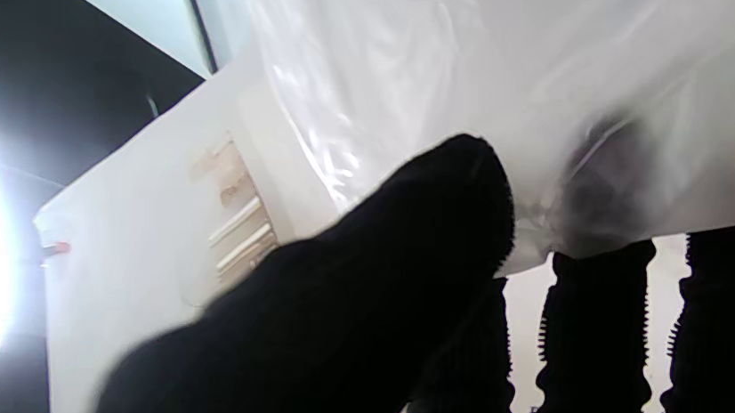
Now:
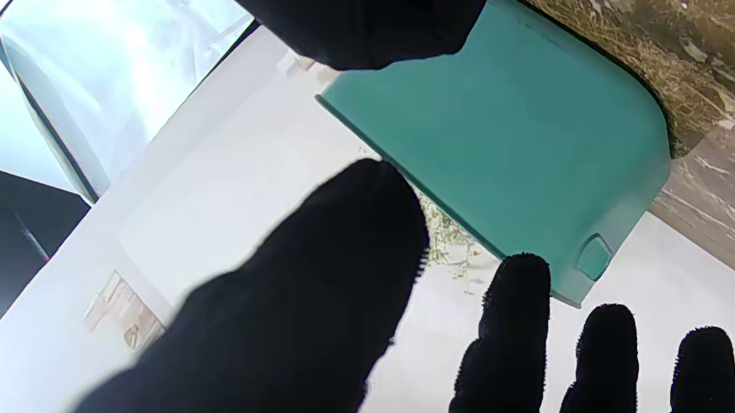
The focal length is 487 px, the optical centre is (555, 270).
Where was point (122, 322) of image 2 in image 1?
[222, 181]
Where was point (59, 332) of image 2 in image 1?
[162, 177]
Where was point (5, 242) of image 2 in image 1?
[127, 101]
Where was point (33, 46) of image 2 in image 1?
out of view
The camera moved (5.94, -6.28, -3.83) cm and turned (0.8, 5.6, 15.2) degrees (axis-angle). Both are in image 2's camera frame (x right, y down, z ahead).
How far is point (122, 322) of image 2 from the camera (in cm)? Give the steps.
In image 1: (222, 181)
Lens distortion: small
Without the rotation = (222, 181) rotated by (-0.8, -5.6, -15.2) degrees = (136, 285)
Disparity in y = 285 - 322 = -37 px
Pixels from centre = 285 - 270 = 15 px
Depth = (focal length * move down - pixels from centre * move ahead) / disparity = (487 * (-6.28) - 15 * (-3.83)) / (-37) = (-3058.36 - (-57.45)) / (-37) = -3000.91 / (-37) = 81.1 cm
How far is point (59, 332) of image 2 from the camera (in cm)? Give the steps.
In image 1: (162, 177)
Lens distortion: too large to triangulate
Depth by eye: about 85.0 cm
